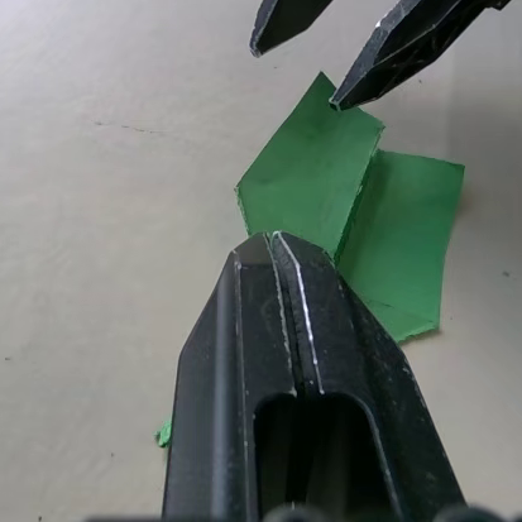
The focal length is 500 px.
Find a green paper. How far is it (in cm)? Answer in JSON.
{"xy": [298, 190], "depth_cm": 18.7}
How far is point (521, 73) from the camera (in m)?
0.254
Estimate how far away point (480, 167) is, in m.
0.211
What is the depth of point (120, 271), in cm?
16.9
